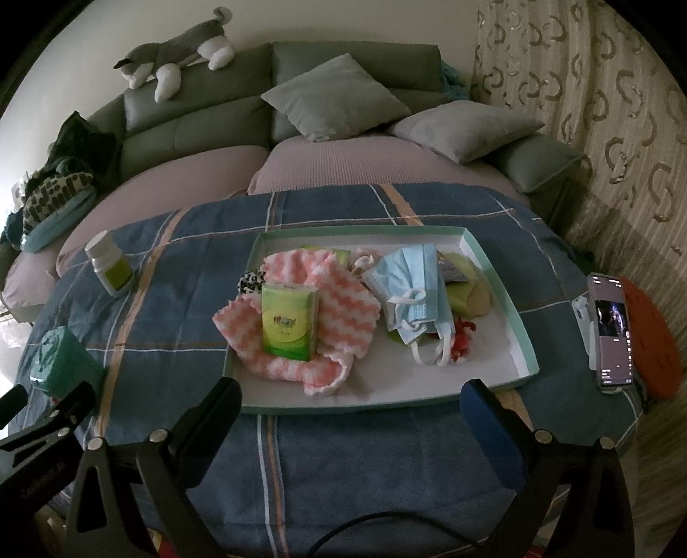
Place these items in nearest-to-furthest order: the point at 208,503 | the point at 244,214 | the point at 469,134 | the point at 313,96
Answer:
the point at 208,503 < the point at 244,214 < the point at 469,134 < the point at 313,96

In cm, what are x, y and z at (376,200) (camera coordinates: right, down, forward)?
(5.1, -18.6, 45.7)

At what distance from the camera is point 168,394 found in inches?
8.34

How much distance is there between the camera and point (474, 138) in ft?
1.833

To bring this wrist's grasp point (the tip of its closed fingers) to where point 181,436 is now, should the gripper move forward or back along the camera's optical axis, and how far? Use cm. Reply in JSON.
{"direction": "back", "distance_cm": 6.5}

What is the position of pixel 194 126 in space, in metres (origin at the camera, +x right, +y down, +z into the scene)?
(-0.632, -0.723, 0.766)

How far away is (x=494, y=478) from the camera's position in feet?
0.528

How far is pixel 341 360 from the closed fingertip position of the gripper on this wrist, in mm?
94

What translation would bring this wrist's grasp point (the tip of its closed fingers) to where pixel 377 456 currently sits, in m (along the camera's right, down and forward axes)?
(0.022, 0.087, 0.056)

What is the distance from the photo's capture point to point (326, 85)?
27.36 inches

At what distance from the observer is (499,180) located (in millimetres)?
615

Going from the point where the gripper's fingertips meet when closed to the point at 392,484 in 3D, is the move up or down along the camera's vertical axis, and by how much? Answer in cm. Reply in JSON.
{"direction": "down", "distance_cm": 10.5}

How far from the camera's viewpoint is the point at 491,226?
1.312ft

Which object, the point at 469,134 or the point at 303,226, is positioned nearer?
the point at 303,226

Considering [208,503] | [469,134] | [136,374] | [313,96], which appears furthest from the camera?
[313,96]

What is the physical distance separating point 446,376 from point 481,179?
1.997ft

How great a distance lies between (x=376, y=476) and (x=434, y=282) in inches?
6.75

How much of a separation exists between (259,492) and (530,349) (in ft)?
0.930

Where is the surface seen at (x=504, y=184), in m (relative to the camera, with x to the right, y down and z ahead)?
(0.452, -0.340, 0.611)

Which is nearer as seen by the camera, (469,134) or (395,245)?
(395,245)

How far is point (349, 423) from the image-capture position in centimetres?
20.5

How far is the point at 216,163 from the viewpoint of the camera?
2.208ft

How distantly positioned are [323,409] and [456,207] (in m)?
0.425

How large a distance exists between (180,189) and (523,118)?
3.400 feet

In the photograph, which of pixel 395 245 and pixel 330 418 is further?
pixel 395 245

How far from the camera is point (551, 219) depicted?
69.7cm

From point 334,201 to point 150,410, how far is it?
0.426m
